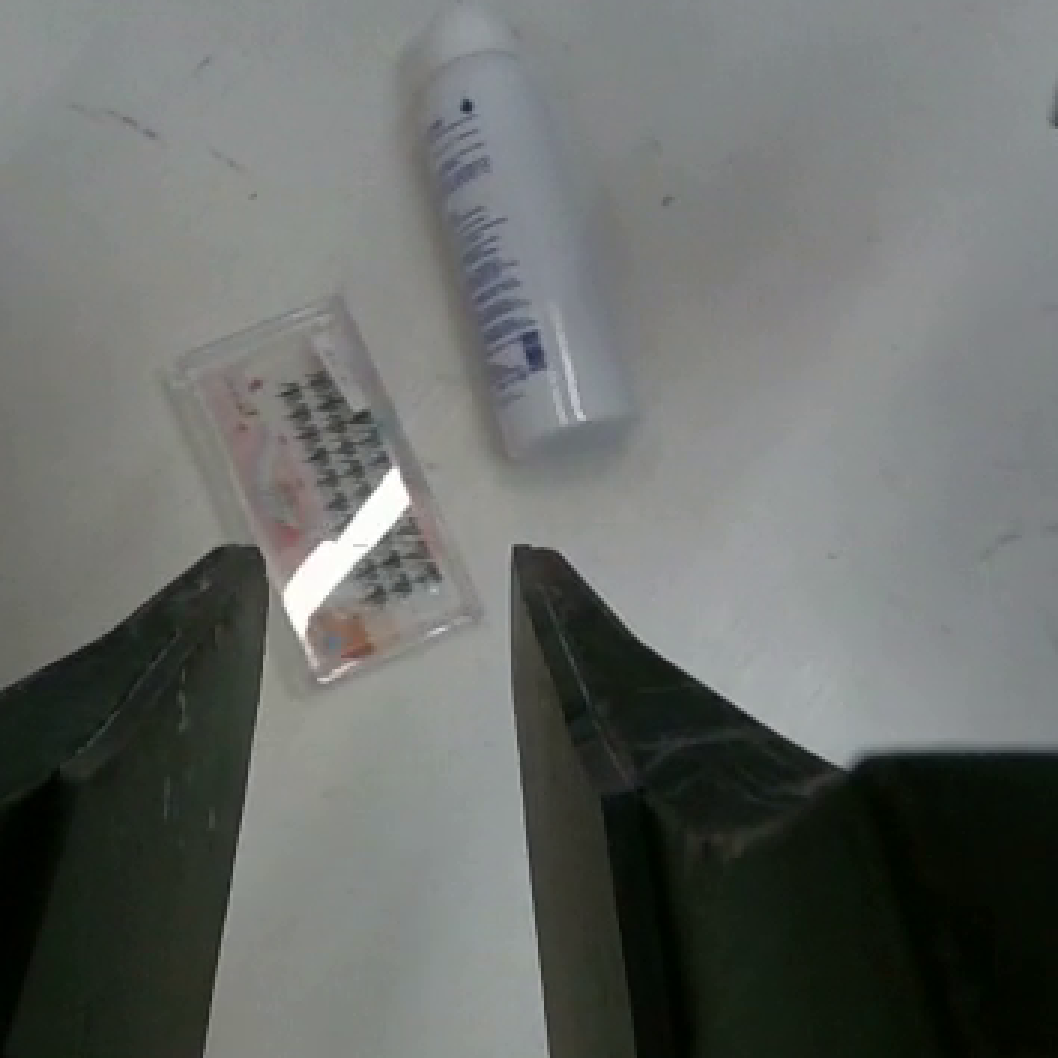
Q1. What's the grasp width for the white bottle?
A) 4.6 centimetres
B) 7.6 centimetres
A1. A) 4.6 centimetres

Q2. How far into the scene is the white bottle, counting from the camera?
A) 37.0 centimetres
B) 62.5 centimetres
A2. A) 37.0 centimetres

